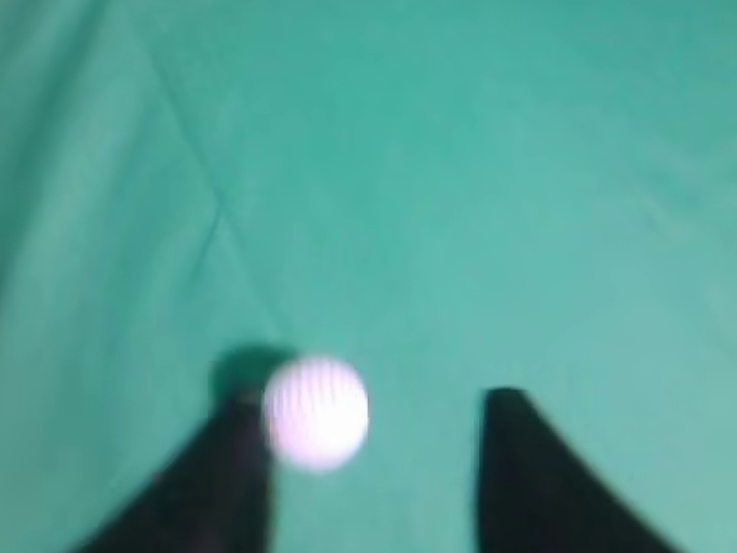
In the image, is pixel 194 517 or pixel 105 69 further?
pixel 105 69

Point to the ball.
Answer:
(315,413)

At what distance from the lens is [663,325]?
0.355 m

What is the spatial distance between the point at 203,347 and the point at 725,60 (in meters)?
0.282

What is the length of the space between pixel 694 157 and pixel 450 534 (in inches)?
13.64

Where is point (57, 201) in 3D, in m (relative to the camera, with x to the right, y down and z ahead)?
(-0.141, -0.034, 0.384)

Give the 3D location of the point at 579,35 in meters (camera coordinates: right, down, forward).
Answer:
(0.107, -0.122, 0.415)

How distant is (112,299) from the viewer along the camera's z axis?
36.8 centimetres

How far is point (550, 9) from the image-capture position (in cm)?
42.2

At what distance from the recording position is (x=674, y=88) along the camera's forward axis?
1.315 feet

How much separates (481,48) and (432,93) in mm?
37

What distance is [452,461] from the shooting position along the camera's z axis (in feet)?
0.310

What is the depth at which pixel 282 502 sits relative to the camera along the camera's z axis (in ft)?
0.281

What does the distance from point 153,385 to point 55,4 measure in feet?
0.673

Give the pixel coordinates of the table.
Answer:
[545,121]

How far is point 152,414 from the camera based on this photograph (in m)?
0.347

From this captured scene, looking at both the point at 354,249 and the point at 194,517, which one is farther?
the point at 354,249

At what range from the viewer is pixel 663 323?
0.355 metres
